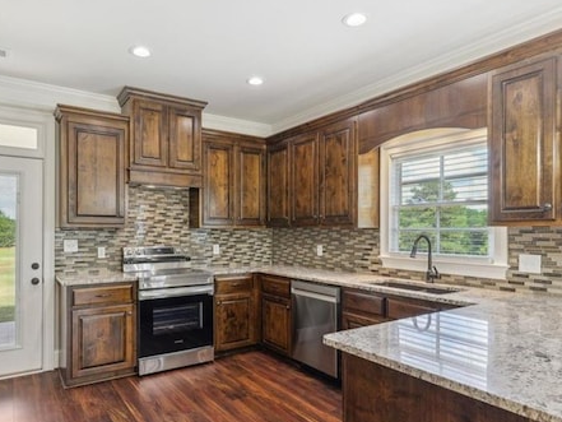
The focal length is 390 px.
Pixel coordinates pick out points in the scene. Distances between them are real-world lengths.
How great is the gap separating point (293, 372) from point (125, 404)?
151 cm

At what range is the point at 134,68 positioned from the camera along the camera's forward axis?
3287 millimetres

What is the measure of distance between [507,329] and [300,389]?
199 cm

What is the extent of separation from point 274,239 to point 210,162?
4.51ft

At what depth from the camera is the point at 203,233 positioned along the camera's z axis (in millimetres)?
4592

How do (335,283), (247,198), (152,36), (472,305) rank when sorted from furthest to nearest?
1. (247,198)
2. (335,283)
3. (152,36)
4. (472,305)

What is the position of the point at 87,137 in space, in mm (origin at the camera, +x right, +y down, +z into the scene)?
(-1816, -687, 3580)

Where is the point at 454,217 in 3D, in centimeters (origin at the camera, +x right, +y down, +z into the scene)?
(145, 6, 338)

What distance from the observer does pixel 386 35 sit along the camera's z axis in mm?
2831

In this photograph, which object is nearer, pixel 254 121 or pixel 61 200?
pixel 61 200

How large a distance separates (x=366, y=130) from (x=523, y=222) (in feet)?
5.16

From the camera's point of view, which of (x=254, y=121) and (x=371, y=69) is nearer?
(x=371, y=69)

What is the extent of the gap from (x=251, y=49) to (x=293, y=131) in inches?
58.7

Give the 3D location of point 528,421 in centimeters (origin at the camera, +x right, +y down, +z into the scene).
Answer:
(65, 56, 105)

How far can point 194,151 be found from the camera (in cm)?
411

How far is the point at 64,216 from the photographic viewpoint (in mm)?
3451

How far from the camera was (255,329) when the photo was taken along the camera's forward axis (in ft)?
13.8

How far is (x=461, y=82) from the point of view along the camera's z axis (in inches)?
115

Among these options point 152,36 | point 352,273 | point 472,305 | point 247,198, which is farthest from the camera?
point 247,198

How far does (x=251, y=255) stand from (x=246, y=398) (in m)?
2.18

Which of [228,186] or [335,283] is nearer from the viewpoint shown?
[335,283]

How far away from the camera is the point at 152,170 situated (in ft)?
12.6

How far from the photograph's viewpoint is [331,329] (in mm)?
3358
